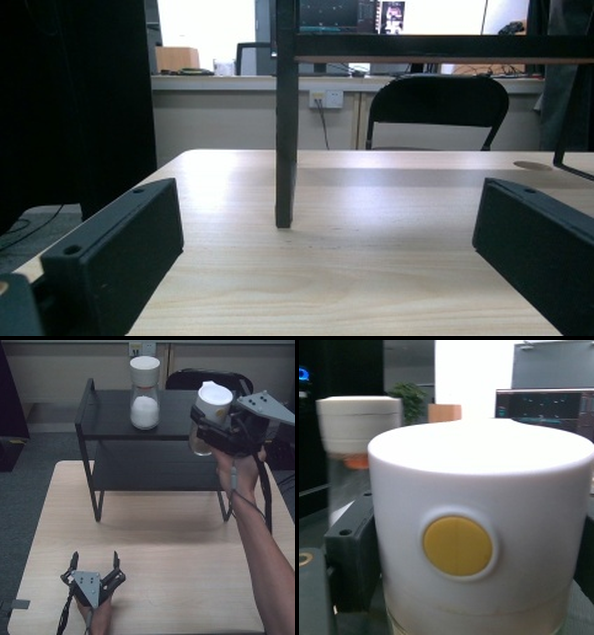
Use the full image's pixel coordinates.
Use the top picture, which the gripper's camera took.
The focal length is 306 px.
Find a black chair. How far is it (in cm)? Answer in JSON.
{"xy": [437, 112], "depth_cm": 99.2}
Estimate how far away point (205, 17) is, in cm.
342.2
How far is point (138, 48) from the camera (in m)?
1.15
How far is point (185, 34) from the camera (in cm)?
348.6
